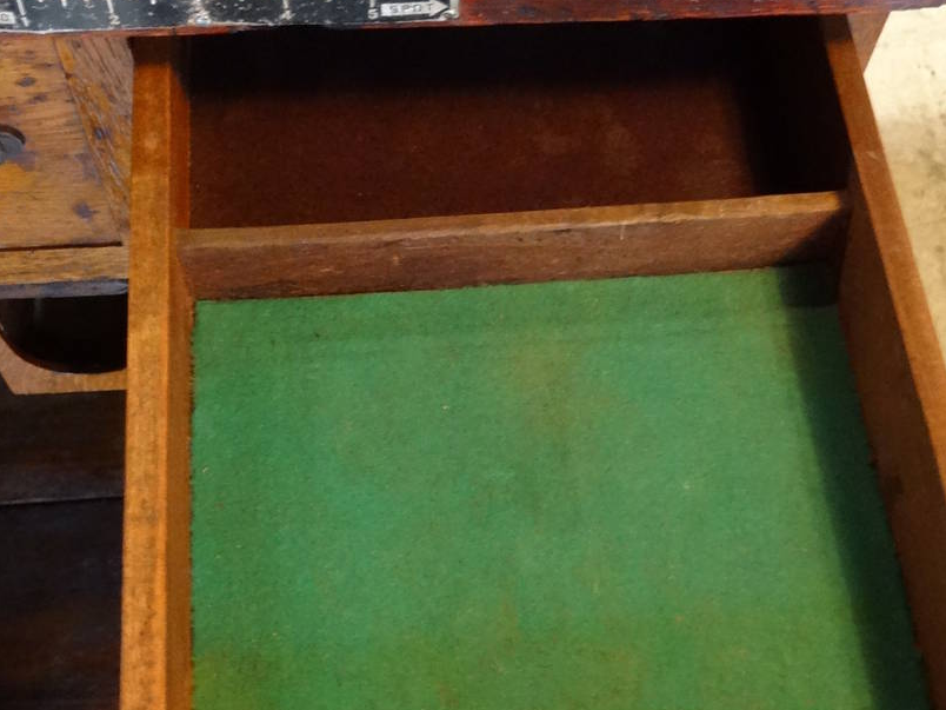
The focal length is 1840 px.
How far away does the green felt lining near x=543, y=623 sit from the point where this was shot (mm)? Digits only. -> 663
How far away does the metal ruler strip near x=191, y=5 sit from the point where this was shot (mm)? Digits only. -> 600
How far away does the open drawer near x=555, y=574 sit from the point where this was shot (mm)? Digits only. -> 673
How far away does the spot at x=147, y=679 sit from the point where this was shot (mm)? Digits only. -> 593
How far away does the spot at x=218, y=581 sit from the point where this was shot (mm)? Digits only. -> 662
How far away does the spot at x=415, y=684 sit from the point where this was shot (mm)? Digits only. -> 650
